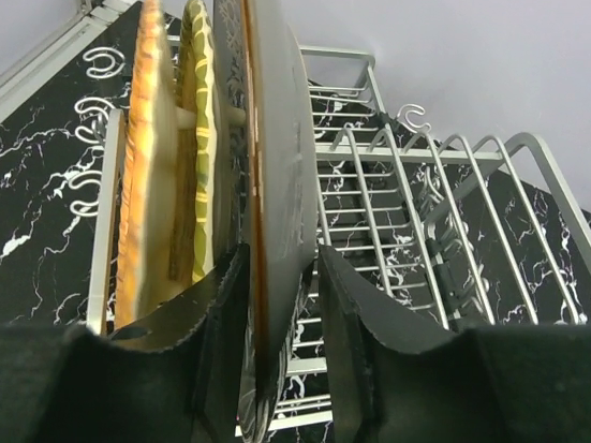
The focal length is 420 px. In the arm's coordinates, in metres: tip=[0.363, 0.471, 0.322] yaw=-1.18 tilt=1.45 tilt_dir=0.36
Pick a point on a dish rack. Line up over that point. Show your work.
Dish rack: pixel (401, 227)
Where the gripper would land: (226, 390)
Gap right in the image ≈ 0.208 m
Gap up in the image ≈ 0.195 m
Image right, in the arm's axes = (cos(yaw), sin(yaw)) = (cos(-1.18), sin(-1.18)) = (0.381, -0.925)
Image up, in the arm's axes = (-sin(yaw), cos(yaw)) = (0.925, 0.381)
Move = gap right × image right + gap up × image up = 0.208 × (0.381, -0.925) + 0.195 × (0.925, 0.381) = (0.260, -0.118) m
New position = tip + move = (0.363, 0.471) + (0.260, -0.118) = (0.623, 0.353) m
Distance to move = √(0.260² + (-0.118)²) = 0.286 m
Lined up to begin with (within 0.02 m)? 0.286 ≥ 0.02, so no
